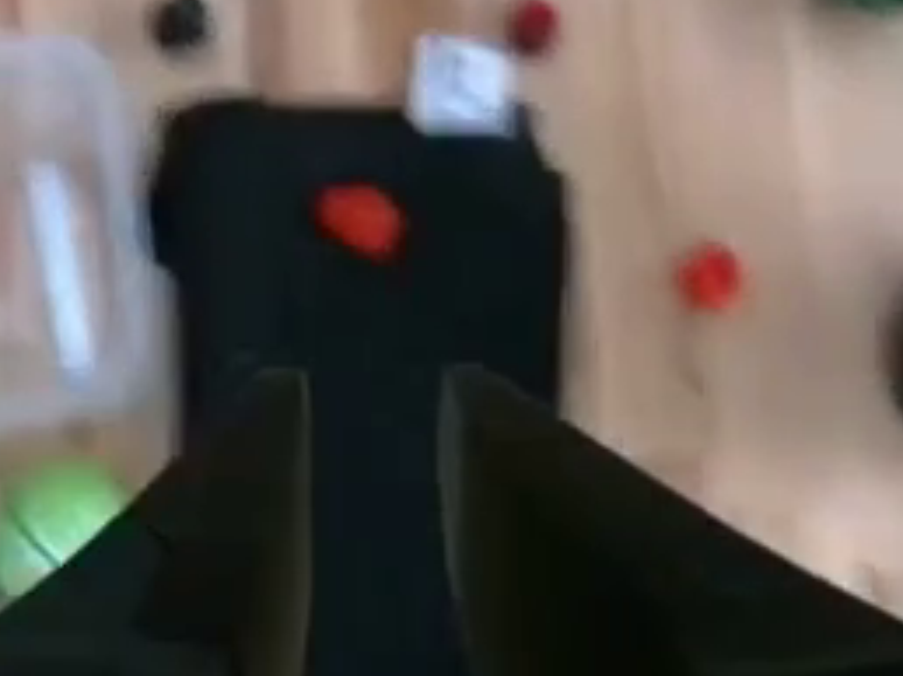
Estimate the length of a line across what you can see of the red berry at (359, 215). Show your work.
Real size: about 3.7 cm
Endpoints: (319, 189), (401, 244)
Size in the image = sqrt((401 - 319)^2 + (244 - 189)^2) = 99 px
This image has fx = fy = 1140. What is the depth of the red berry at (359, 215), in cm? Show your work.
Depth = focal length * real size / size in the image = 1140 * 3.7 / 99 = 42.6 cm
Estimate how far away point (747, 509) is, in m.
0.426
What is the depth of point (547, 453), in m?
0.084
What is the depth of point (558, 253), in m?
0.436
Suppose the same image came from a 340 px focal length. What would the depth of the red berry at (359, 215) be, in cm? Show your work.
Depth = focal length * real size / size in the image = 340 * 3.7 / 99 = 12.7 cm
